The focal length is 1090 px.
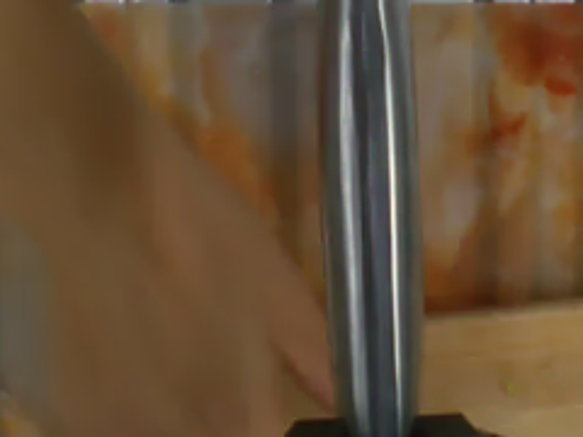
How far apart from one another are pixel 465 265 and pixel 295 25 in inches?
4.67

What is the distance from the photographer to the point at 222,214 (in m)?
0.39

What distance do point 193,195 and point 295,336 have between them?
6.4 centimetres

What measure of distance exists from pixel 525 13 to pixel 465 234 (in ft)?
0.30

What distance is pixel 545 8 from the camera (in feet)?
1.40

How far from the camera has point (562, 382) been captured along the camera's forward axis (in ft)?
1.42

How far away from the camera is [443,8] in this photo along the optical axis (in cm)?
42.8

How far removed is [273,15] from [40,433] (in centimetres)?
19.4

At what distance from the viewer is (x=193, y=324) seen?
0.40 metres

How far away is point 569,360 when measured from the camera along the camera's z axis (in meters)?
0.43

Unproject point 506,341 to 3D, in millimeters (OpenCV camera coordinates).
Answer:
(85, 48, 430)

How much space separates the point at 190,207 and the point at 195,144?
64mm

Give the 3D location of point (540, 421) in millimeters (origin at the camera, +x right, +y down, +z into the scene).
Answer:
(99, 81, 435)

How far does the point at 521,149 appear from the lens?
0.43 m

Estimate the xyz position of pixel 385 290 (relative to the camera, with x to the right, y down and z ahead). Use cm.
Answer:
(1.3, 1.0, 15.6)

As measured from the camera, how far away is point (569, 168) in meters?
0.43

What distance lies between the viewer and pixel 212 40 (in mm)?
435
